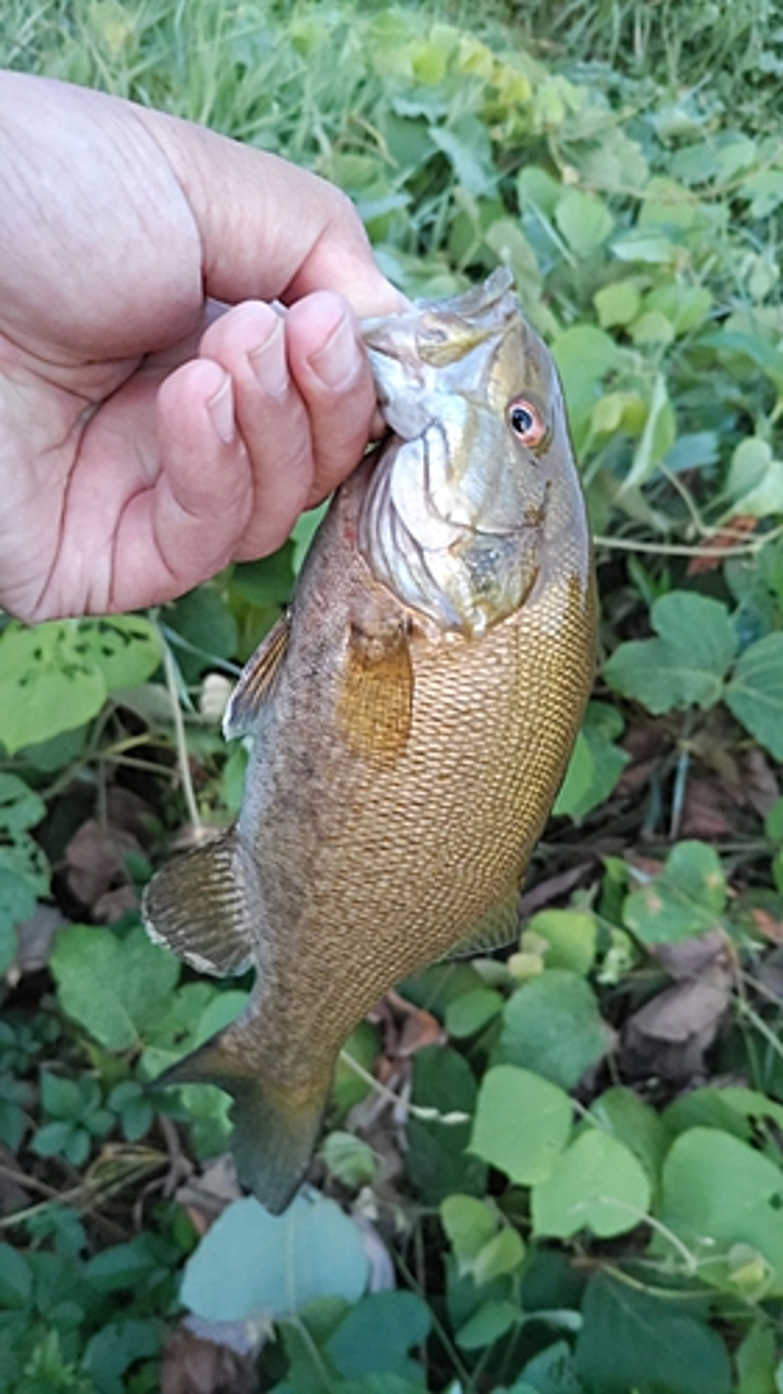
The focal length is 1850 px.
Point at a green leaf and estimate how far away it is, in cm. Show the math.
Location: (274, 1261)
Edge pixels: (182, 1283), (360, 1239)
Size in pixels = sqrt((360 - 182)^2 + (1283 - 1239)^2) = 183 px
Actual size: about 7.5 cm
Distance = focal length * actual size / size in pixels = 1850 * 7.5 / 183 = 75.8 cm
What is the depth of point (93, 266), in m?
0.556
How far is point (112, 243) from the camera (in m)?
0.555
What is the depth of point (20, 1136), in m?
0.816
